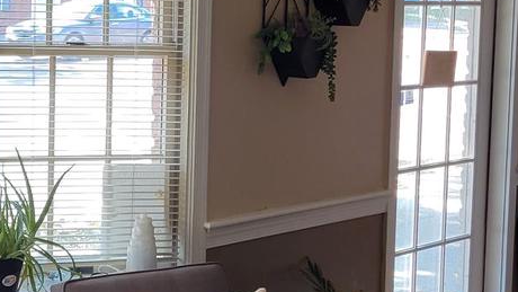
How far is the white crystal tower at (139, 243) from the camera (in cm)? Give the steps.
Edges: (141, 213), (141, 271)
True size: about 16.7 cm
Size in the image = 271 - 213 = 58 px
Focal length: about 1300 px
Depth = focal length * true size / size in the image = 1300 * 16.7 / 58 = 374.3 cm
